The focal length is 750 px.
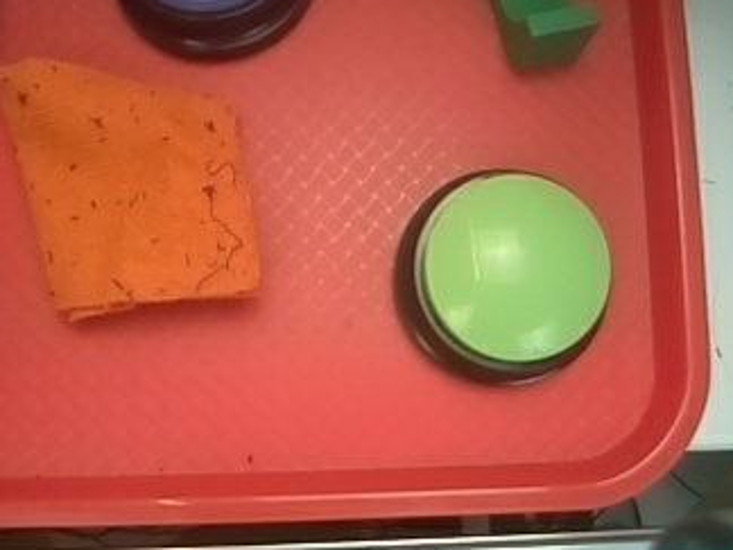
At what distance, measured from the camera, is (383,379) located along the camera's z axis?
294 millimetres

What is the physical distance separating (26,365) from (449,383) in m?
0.167

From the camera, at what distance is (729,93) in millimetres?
324

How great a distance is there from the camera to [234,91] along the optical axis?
1.020 ft

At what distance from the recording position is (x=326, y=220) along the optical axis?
0.304 metres

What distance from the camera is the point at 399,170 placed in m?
0.309

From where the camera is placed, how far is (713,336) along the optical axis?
1.000 ft

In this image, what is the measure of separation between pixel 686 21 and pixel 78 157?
0.849 ft

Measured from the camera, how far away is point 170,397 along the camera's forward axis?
0.289 metres

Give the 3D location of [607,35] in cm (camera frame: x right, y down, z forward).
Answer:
(10.2, -10.1, 32.5)

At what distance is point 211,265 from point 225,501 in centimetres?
8.8

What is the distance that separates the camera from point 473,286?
271mm

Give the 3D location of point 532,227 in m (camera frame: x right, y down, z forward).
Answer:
(0.060, -0.017, 0.273)

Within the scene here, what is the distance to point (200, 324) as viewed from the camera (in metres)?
0.294

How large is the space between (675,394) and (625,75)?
0.135 metres

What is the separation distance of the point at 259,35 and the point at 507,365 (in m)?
0.162

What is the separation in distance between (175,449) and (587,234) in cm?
17.6

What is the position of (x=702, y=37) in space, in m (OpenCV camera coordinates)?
(0.144, -0.103, 0.329)
